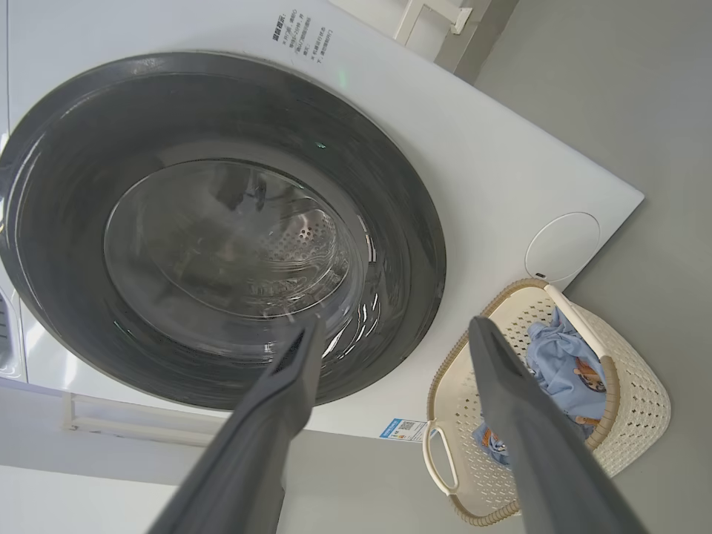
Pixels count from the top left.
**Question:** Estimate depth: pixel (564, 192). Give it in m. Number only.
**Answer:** 0.409

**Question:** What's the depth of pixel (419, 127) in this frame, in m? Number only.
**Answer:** 0.358

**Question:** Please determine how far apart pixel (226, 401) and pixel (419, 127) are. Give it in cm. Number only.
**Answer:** 44.9

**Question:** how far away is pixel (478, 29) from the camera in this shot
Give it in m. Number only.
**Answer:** 0.919

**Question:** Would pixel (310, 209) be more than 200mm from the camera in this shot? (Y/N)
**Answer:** Y

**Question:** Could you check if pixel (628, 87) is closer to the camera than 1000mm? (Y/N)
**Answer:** Y

